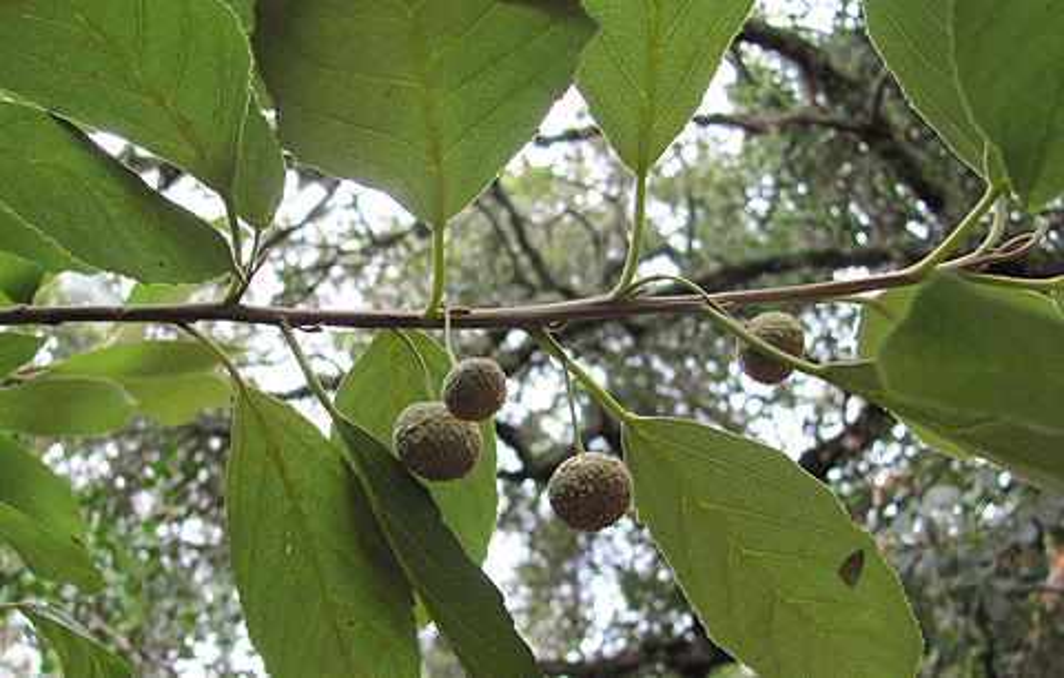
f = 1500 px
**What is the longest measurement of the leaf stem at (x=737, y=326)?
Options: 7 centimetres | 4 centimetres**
4 centimetres

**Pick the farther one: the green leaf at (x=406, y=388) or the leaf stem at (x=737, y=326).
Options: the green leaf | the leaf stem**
the green leaf

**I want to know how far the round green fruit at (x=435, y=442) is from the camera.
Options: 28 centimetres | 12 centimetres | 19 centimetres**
28 centimetres

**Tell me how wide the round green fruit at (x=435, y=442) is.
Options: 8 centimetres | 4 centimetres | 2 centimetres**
2 centimetres

